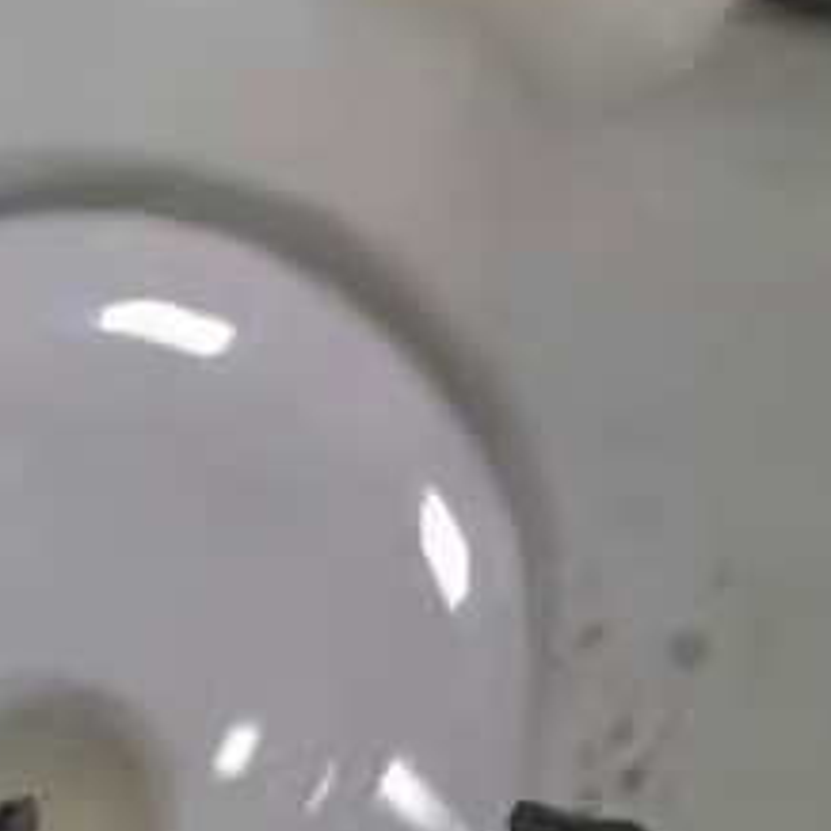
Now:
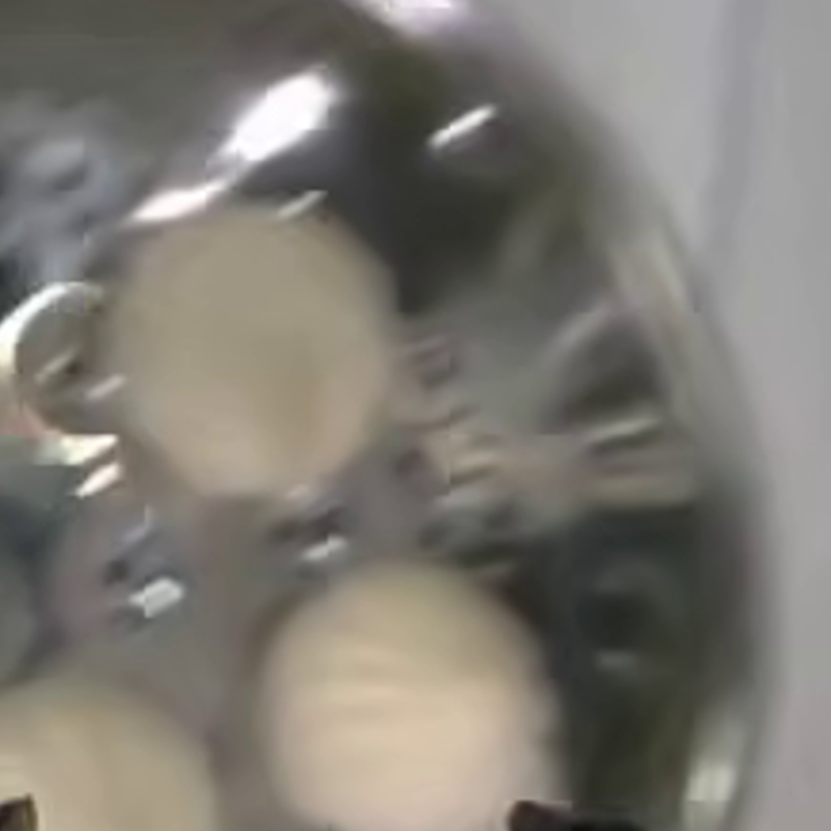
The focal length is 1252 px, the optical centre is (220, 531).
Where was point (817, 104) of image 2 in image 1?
out of view
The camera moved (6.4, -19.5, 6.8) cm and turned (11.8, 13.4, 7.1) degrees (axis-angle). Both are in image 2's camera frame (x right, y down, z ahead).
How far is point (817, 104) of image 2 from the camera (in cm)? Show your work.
Match in image 1: out of view, so can't triangulate
Depth by eye ~ 59.3 cm
